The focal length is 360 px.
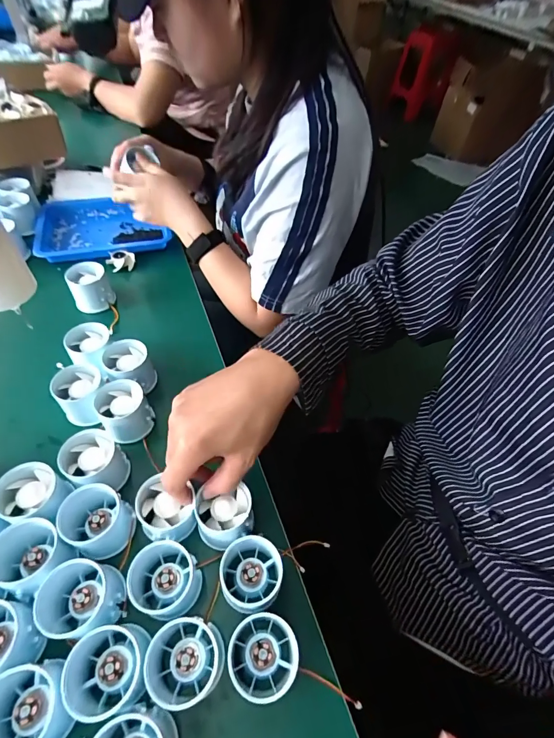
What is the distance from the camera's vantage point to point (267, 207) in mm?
464

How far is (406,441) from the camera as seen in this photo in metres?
0.588

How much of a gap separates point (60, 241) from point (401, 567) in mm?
760

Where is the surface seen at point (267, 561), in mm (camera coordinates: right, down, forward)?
(-8, 177, 328)

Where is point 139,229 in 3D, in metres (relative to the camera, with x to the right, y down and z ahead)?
(-0.258, -0.262, 0.669)

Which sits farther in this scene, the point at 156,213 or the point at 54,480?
the point at 156,213

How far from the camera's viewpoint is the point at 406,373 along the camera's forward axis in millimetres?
918

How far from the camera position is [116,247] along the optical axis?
1.947ft

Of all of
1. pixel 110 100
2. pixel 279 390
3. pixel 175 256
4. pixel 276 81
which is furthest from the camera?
pixel 110 100

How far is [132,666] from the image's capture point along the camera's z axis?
0.906 ft

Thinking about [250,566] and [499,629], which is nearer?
[250,566]

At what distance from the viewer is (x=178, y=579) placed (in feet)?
1.028

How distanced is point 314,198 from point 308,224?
0.108ft

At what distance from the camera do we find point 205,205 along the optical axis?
2.299 feet

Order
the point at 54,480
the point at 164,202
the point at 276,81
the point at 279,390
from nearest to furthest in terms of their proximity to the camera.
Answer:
the point at 279,390 < the point at 54,480 < the point at 276,81 < the point at 164,202

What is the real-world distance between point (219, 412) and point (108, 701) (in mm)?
238

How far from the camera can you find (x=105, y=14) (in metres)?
0.404

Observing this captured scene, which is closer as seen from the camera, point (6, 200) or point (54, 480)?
point (54, 480)

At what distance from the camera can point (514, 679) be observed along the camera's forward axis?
0.400 metres

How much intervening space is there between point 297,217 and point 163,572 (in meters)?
0.414

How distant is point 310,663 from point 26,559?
9.99 inches

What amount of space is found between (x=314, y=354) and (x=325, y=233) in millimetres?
225

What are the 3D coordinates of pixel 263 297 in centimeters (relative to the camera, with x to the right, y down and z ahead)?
(-1.9, -10.4, 51.9)
